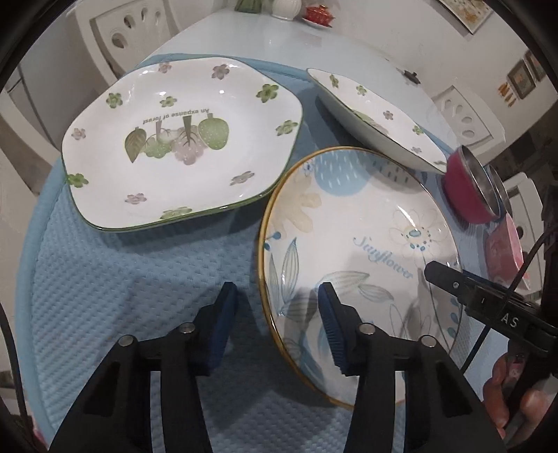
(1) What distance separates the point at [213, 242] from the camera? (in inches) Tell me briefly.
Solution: The distance from the camera to the point at [213, 242] is 5.1 in.
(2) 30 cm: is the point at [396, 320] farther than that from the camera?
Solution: no
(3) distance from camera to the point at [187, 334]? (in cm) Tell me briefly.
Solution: Seen from the camera, the point at [187, 334] lies at a depth of 7.2 cm.
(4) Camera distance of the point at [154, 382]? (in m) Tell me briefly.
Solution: The point at [154, 382] is at a depth of 0.084 m.
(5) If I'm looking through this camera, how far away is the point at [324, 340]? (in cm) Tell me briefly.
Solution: The point at [324, 340] lies at roughly 11.5 cm from the camera.
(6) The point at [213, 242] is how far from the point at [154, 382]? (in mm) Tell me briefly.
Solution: Measured point to point, the point at [154, 382] and the point at [213, 242] are 97 mm apart.
